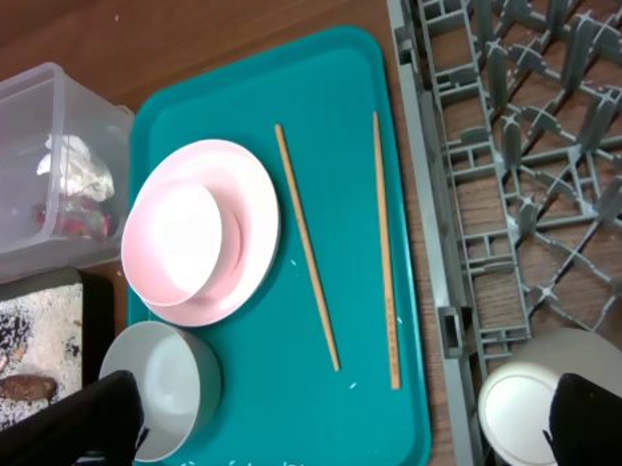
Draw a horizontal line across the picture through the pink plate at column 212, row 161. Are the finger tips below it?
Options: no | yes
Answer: yes
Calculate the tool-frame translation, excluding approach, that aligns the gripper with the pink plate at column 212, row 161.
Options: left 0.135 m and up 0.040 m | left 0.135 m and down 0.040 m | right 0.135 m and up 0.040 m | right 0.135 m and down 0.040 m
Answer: left 0.135 m and down 0.040 m
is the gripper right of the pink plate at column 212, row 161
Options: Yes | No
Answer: Yes
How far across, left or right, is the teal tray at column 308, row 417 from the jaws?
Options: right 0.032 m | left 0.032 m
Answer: left 0.032 m
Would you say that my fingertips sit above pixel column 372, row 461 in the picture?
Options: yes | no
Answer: yes
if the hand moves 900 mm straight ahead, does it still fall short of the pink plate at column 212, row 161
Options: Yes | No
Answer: No
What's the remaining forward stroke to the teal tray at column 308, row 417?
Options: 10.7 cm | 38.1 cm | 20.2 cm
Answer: 20.2 cm
